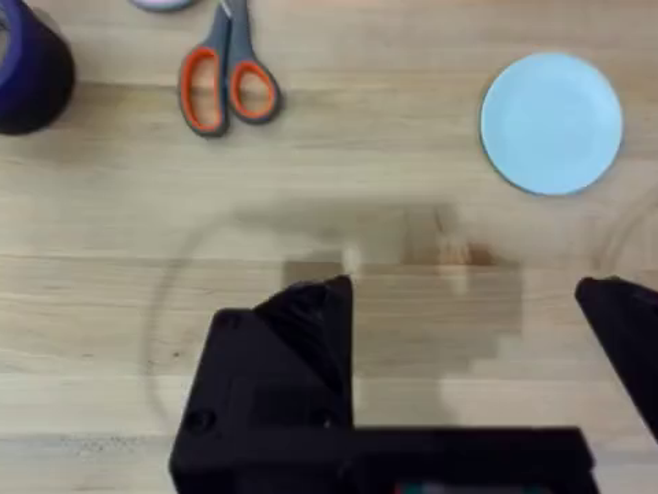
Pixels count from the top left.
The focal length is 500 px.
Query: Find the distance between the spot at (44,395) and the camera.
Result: Depth: 39.8 centimeters.
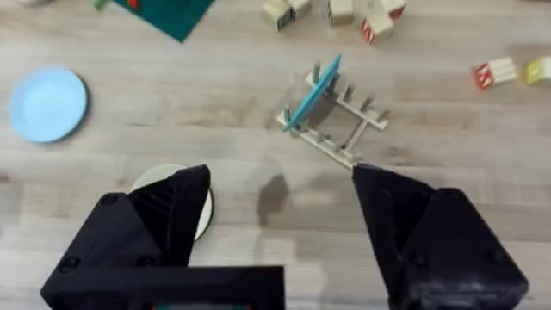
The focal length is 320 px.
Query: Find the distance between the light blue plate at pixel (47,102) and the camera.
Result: Depth: 45.9 centimeters.
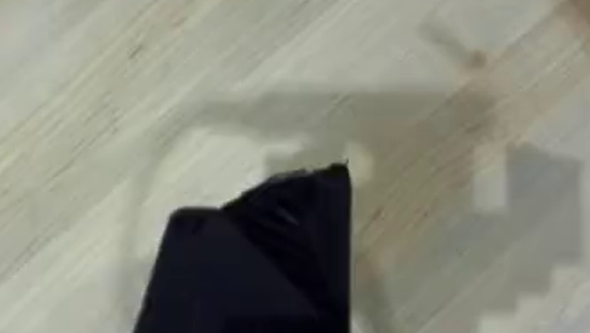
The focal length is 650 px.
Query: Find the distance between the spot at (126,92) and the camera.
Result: Depth: 40.2 centimeters.
